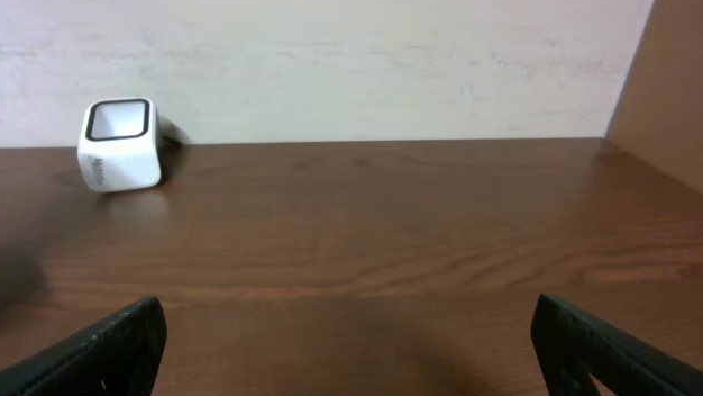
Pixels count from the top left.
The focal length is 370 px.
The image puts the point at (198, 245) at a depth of fifteen inches.
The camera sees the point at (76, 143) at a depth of twenty-three inches.
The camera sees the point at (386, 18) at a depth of twenty-one inches.
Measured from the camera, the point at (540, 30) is twenty-two inches away.
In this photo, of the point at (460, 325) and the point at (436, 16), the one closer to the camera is the point at (460, 325).
